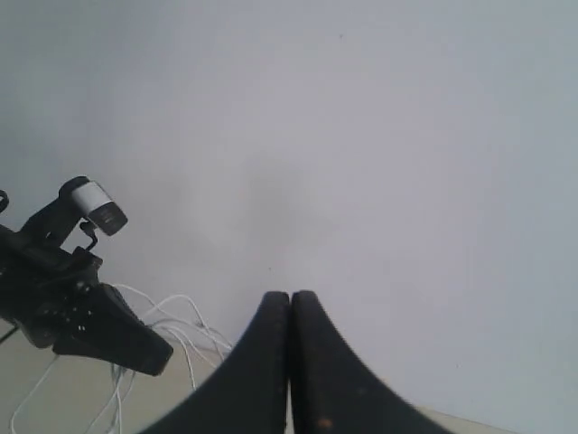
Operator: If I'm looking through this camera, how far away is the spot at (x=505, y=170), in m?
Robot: 0.559 m
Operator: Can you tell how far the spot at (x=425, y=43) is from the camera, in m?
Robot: 0.537 m
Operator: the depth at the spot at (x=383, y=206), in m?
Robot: 0.610 m
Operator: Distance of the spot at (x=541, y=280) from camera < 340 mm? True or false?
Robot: false
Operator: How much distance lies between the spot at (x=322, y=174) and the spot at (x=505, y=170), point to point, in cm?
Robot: 23.0 cm
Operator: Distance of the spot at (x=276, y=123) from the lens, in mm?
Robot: 614 mm
